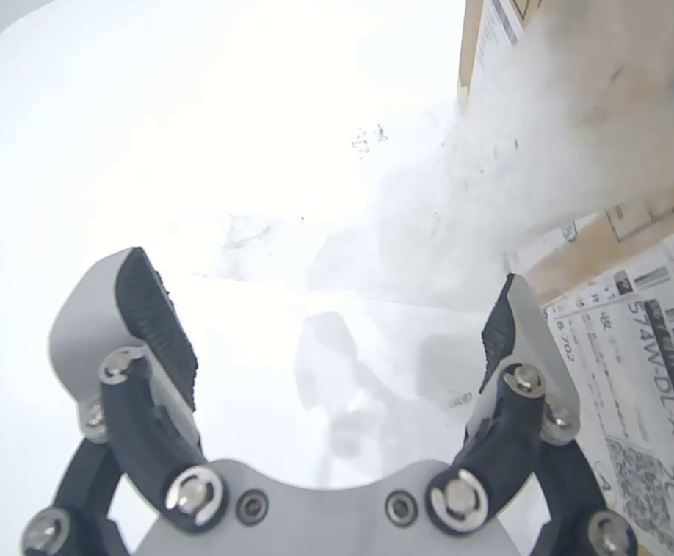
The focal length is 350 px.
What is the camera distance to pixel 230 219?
239mm

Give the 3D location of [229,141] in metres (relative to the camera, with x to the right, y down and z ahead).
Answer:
(-0.079, -0.101, 0.252)

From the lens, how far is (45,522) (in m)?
0.065

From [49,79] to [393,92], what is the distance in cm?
33.9

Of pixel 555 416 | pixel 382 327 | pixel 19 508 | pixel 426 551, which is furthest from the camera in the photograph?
pixel 19 508

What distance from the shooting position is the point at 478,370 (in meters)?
0.190

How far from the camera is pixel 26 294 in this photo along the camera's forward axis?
26.8 centimetres

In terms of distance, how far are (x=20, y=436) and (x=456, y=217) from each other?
342 millimetres

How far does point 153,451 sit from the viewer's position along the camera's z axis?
6.7cm

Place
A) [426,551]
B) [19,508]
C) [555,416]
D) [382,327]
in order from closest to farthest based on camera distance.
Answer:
1. [426,551]
2. [555,416]
3. [382,327]
4. [19,508]

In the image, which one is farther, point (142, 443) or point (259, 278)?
point (259, 278)

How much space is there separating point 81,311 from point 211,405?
154 mm

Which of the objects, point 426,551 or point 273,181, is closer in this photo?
point 426,551

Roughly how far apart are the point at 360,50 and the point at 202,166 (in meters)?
0.142

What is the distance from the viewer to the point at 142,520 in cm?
21.2

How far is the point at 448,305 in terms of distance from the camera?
199 millimetres

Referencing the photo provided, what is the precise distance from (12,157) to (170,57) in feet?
0.596

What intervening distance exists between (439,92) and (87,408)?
9.55 inches

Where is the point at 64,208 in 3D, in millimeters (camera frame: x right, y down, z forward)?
(-226, -57, 276)

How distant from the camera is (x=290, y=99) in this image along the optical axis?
246mm

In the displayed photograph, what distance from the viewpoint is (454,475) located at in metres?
0.063

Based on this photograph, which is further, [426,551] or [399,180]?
[399,180]

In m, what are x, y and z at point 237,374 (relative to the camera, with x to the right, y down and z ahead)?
(-0.062, 0.060, 0.219)
